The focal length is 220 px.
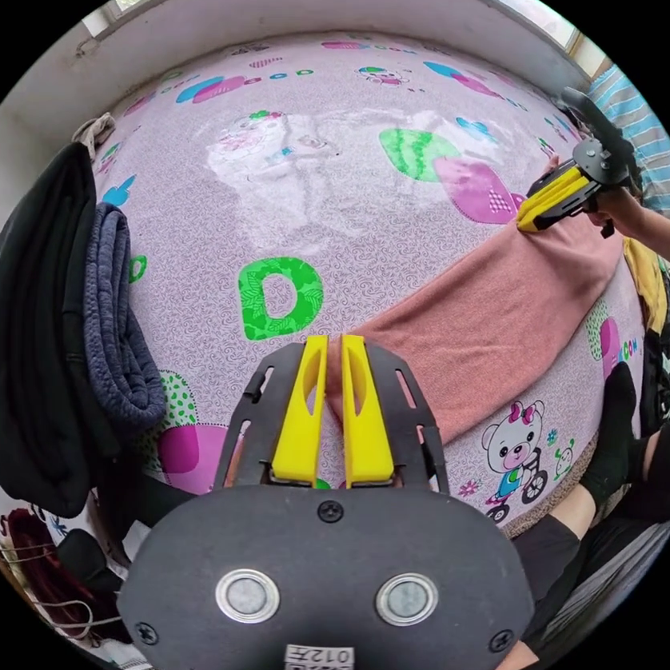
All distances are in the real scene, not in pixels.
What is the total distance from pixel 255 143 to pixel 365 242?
23.6 cm

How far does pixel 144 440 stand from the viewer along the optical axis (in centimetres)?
19.9

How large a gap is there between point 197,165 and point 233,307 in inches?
9.81

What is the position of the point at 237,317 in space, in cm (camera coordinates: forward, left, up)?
(21.8, 10.0, 1.8)

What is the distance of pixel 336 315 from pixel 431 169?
249 mm

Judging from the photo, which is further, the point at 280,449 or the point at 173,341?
the point at 173,341

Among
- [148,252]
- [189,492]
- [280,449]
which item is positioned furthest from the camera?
[148,252]

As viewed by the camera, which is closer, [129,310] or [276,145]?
[129,310]

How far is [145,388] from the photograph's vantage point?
176 mm

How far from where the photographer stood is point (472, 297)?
22.5cm

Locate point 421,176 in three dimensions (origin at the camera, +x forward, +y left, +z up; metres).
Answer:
(0.242, -0.116, 0.208)

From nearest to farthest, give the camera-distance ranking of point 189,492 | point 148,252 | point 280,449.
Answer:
point 280,449 → point 189,492 → point 148,252

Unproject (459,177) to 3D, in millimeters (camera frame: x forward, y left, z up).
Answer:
(245, -179, 223)

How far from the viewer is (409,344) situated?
0.219 meters

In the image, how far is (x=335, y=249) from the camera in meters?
0.225

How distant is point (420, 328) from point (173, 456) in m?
0.314

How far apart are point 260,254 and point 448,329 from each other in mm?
215

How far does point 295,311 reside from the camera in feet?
0.716

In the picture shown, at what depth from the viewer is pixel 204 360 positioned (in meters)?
0.212

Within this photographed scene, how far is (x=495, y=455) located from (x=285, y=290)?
30.0 centimetres

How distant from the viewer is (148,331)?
214 mm

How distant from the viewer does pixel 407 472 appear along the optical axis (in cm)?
6.1
